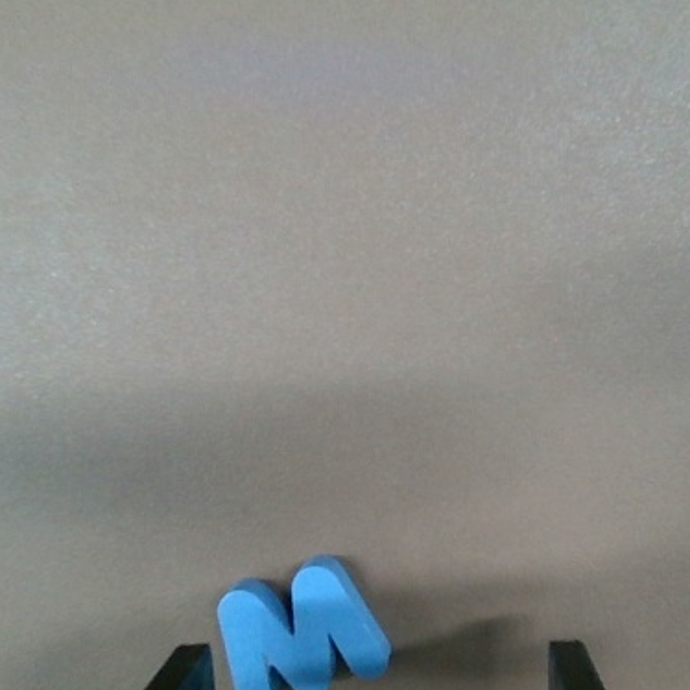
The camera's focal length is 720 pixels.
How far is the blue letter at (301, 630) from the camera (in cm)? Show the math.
Real span ≈ 3.5 cm
Endpoints: (228, 654), (367, 610)
Apparent span = √((367 - 228)² + (654 - 610)²) = 146 px
Depth = focal length × real span / apparent span = 720 × 3.5 / 146 = 17.3 cm
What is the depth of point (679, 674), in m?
0.175
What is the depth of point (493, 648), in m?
0.176
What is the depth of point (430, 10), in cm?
15.4
